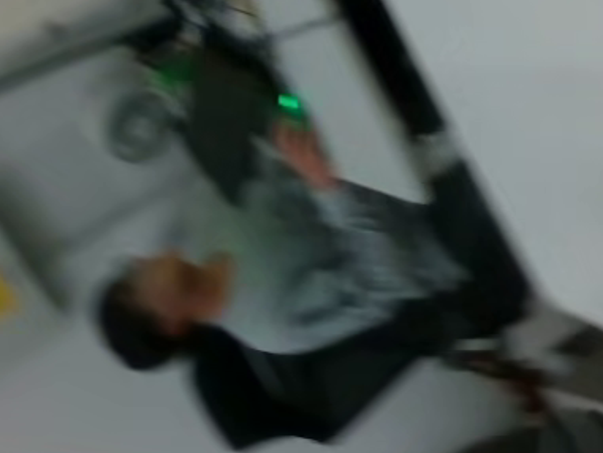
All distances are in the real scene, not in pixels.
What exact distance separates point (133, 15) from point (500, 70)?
118.9 cm

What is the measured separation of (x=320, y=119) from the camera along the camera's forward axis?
148.0 cm

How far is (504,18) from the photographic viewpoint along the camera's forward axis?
614mm

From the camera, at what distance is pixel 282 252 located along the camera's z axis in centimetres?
184.9

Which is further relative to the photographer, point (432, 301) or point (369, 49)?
point (432, 301)

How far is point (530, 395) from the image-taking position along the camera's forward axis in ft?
8.561

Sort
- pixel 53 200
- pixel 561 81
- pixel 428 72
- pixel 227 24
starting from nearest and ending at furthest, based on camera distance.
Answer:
pixel 561 81
pixel 428 72
pixel 227 24
pixel 53 200

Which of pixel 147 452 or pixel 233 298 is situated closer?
pixel 233 298

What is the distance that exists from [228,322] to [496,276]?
20.32 inches

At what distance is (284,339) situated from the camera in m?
1.882

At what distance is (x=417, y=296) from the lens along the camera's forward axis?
5.786 feet

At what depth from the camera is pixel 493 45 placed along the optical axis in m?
0.648

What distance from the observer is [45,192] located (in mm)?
2740

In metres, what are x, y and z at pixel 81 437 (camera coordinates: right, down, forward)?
(-0.650, 0.625, 2.838)

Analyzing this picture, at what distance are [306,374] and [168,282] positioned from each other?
1.515ft

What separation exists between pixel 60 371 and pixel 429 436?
3.695ft

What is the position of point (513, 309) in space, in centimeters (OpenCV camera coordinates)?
(38.5, 15.1, 177.7)

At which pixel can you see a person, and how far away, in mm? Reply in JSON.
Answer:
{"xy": [288, 304], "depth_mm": 1862}
